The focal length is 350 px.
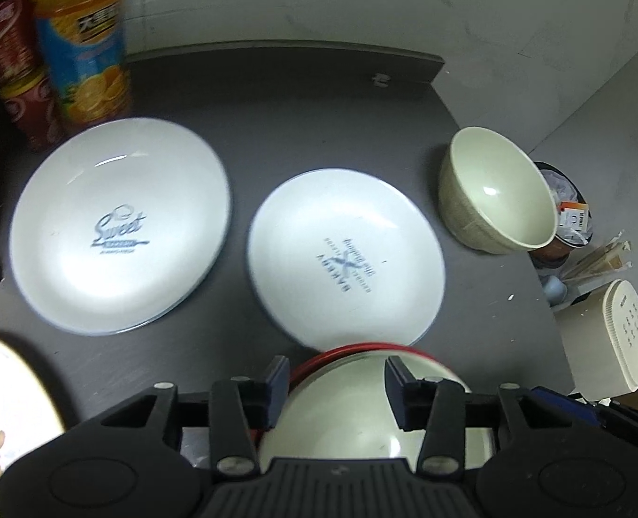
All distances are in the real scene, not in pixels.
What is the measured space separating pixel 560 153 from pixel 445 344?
0.799 metres

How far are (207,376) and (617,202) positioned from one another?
3.102 ft

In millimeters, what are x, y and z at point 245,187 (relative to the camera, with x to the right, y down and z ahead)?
(-68, -66, 314)

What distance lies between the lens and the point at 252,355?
25.5cm

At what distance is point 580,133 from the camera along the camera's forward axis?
2.227 feet

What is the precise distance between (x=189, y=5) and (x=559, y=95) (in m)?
0.760

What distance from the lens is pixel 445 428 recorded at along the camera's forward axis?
0.223 feet

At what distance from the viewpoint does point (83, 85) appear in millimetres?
217

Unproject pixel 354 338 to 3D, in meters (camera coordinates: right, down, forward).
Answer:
(0.029, 0.065, 0.278)

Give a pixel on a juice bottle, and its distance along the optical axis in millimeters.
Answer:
(84, 48), 186 millimeters

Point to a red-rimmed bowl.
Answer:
(365, 414)

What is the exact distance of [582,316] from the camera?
0.461m

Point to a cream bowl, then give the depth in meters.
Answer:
[495,192], 0.372 meters

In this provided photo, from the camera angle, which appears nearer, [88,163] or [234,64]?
[88,163]

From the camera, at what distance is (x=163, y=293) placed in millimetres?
240

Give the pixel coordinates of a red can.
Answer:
(17,62)

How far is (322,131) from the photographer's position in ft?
1.206

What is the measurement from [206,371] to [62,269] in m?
0.150

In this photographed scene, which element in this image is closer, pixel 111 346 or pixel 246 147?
pixel 111 346

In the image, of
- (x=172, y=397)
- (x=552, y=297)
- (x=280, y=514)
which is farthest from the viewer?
(x=552, y=297)

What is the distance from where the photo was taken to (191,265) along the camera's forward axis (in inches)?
9.85
